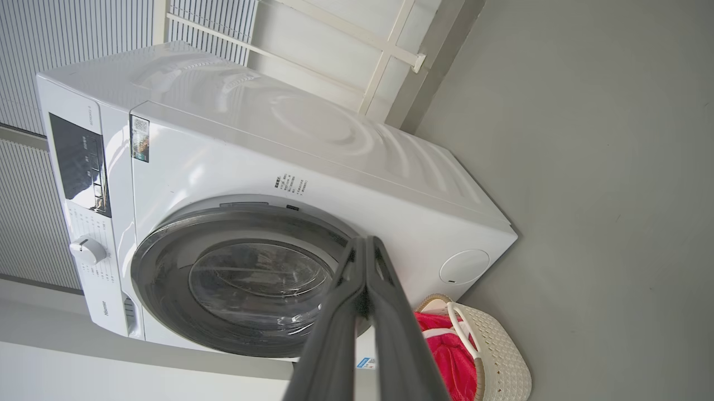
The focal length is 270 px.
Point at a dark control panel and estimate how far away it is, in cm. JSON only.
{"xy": [78, 161], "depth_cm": 40.4}
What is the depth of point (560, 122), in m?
0.525
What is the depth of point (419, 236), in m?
0.512
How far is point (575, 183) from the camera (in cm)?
46.6
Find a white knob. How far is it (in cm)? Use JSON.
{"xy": [88, 251], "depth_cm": 47.8}
